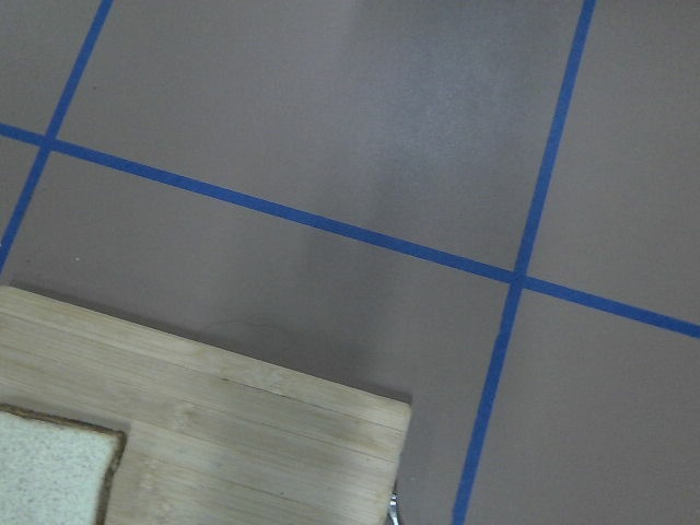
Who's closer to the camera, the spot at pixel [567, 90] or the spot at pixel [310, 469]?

the spot at pixel [310, 469]

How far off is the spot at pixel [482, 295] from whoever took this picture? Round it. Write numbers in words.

forty centimetres

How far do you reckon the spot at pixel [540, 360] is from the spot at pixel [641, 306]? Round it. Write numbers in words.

nine centimetres

